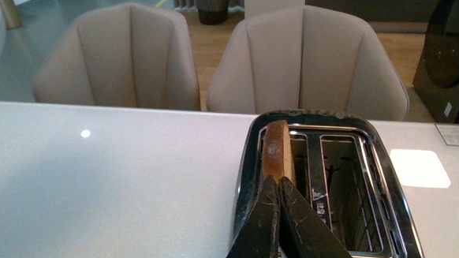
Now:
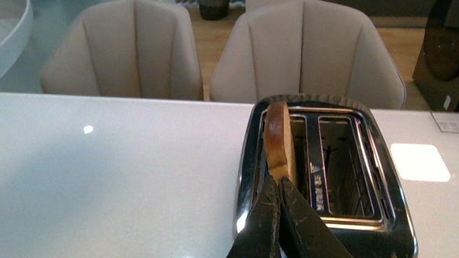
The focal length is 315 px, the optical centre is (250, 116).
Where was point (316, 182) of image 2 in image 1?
[319, 211]
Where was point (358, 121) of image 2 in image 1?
[363, 141]
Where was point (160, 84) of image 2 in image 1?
[156, 92]
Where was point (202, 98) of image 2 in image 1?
[199, 107]
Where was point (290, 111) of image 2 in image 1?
[290, 129]
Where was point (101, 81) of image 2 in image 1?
[95, 89]
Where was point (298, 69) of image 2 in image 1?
[298, 78]
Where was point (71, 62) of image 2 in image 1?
[65, 70]
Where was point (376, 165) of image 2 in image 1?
[383, 190]
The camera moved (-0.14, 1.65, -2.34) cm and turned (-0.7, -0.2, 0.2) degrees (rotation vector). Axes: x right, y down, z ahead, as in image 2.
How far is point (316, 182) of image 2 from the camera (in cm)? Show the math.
Same point in image 1: (319, 211)
Lens distortion: small
Without the rotation = (319, 211) rotated by (0.7, 0.2, -0.2) degrees = (320, 207)
Disparity in y = 207 − 182 = 25 px
Pixels from centre = 207 − 116 = 91 px
Depth = (focal length × move down − pixels from centre × move ahead) ÷ disparity = (315 × 1.65 − 91 × (-2.34)) ÷ 25 = (519.75 − (-212.94)) ÷ 25 = 732.69 ÷ 25 = 29.3 cm
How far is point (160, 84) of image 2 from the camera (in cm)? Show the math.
Same point in image 1: (156, 92)
Lens distortion: small
Without the rotation = (156, 92) rotated by (0.7, 0.2, -0.2) degrees = (157, 88)
Disparity in y = 88 − 84 = 4 px, too small to triangulate
Estimated depth ≈ 96.0 cm
